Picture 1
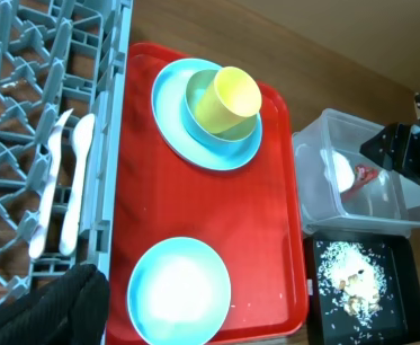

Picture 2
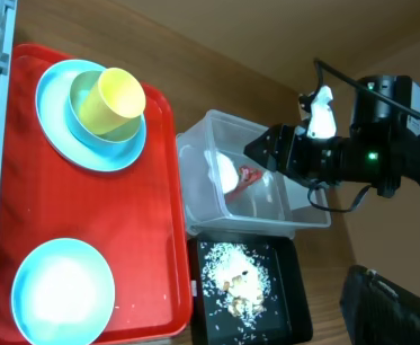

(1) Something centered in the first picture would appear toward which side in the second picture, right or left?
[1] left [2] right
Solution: [1]
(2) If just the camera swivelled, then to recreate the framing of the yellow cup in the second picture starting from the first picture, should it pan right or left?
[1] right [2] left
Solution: [1]
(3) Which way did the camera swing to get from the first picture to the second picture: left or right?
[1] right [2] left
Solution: [1]
